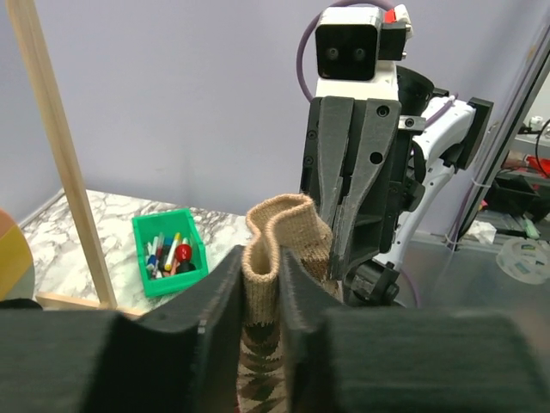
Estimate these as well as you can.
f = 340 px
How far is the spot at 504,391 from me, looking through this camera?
2.9 cm.
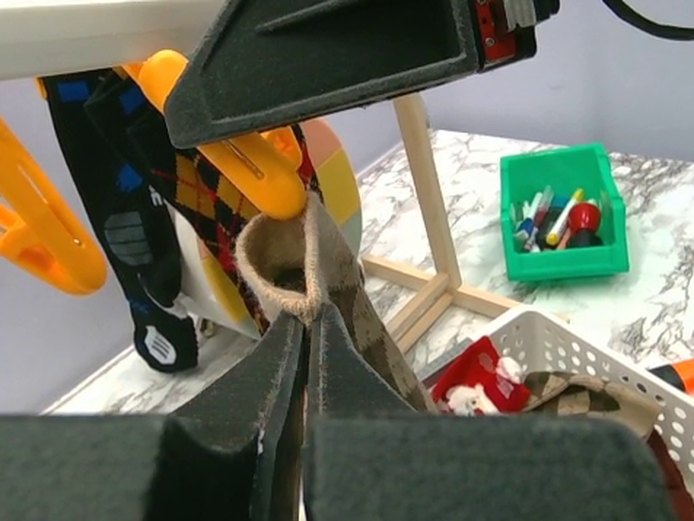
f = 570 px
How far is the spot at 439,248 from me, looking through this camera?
60.7 cm.
